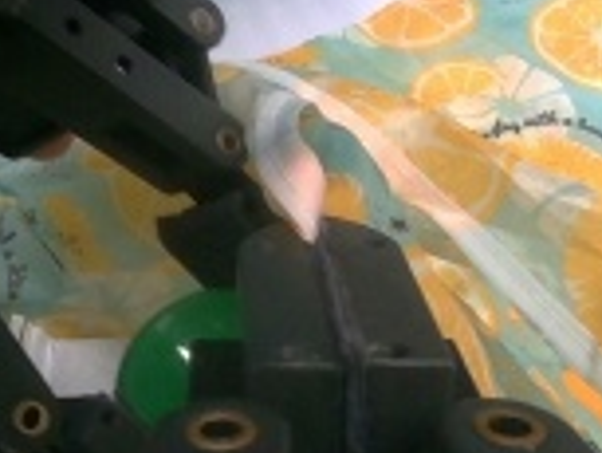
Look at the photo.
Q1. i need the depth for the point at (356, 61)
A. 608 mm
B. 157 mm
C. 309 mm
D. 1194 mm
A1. C. 309 mm

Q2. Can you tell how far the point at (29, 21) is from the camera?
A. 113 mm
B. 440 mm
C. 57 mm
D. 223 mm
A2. A. 113 mm

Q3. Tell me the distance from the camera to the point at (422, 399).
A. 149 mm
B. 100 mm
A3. B. 100 mm

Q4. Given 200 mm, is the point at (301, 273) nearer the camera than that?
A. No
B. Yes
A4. B. Yes

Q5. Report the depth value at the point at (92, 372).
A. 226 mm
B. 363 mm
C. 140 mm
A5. A. 226 mm

